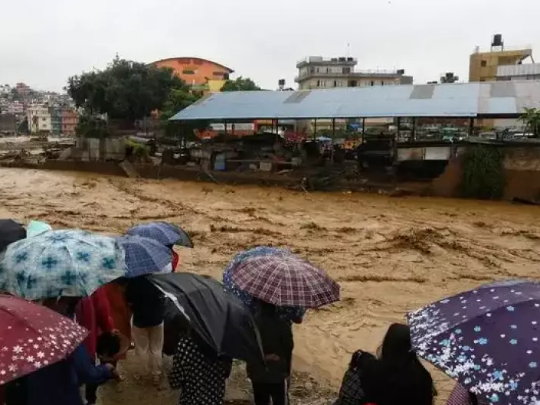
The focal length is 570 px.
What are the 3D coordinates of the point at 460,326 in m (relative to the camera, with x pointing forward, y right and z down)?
(2.27, 0.74, 0.49)

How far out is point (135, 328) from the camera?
15.4 feet

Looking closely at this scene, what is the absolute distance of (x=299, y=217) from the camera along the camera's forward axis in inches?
579

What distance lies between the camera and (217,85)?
69842 millimetres

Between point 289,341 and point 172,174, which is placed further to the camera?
point 172,174

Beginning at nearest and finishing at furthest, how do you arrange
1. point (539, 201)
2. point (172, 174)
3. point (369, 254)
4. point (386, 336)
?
1. point (386, 336)
2. point (369, 254)
3. point (539, 201)
4. point (172, 174)

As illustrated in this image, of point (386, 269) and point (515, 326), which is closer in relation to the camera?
point (515, 326)

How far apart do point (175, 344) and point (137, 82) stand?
35.6m

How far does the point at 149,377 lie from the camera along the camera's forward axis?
480 centimetres

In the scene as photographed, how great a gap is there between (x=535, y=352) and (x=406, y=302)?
20.7 feet

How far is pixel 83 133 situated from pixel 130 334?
35581 mm

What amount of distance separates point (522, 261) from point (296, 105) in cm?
1238

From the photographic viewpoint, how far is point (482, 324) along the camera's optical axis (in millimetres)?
2235

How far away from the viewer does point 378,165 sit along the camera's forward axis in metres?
19.3

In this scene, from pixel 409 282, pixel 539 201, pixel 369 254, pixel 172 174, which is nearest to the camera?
pixel 409 282

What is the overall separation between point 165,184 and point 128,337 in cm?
1672

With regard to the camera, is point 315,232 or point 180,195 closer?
point 315,232

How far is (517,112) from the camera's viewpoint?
17.2m

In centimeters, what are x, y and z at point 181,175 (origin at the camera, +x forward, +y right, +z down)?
(2175, -343, -104)

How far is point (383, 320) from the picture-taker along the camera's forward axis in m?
7.38

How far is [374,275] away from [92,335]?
6.57m

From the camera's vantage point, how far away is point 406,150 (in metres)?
18.6

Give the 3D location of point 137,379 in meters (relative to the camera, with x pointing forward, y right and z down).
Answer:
(4.81, -1.16, 1.54)
